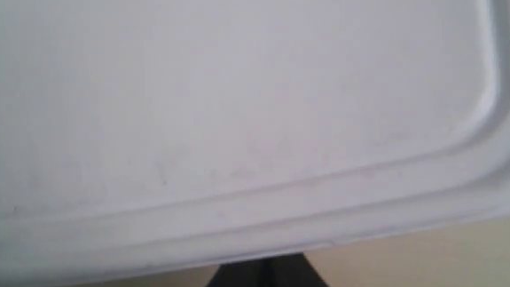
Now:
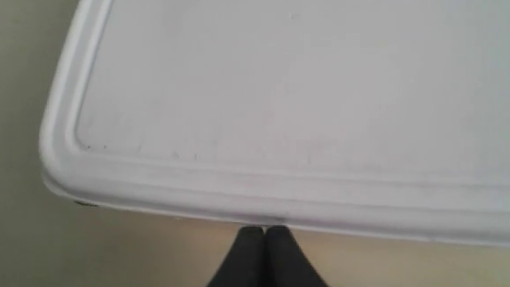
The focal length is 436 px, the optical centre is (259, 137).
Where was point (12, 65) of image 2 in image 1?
out of view
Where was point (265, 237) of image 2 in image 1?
on the gripper
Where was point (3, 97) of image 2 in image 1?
out of view
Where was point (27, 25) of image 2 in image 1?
out of view
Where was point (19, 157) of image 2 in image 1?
out of view
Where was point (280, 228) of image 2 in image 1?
on the gripper
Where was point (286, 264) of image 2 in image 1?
on the gripper
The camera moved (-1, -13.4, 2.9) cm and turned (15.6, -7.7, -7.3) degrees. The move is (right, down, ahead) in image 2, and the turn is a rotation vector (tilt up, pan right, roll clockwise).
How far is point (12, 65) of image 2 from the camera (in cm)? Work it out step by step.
Same point in image 1: out of view, so can't triangulate
Depth by eye ~ 29.5 cm
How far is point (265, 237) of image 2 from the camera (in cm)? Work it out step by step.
Same point in image 1: it moves with the camera, so can't triangulate
Depth by eye ~ 10.8 cm
